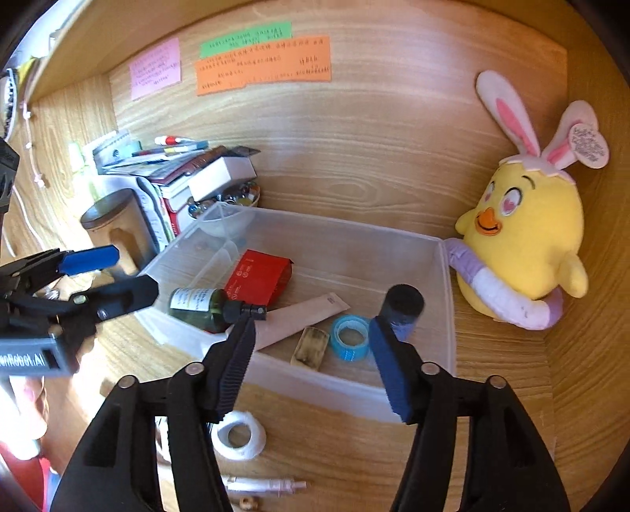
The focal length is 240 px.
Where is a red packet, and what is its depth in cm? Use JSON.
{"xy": [261, 276], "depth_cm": 25.1}
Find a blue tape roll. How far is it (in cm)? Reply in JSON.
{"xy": [349, 353], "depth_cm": 19.5}
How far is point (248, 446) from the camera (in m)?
0.128
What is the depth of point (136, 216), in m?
0.261
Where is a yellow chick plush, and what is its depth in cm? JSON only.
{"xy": [517, 251], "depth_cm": 15.2}
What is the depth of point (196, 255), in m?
0.251
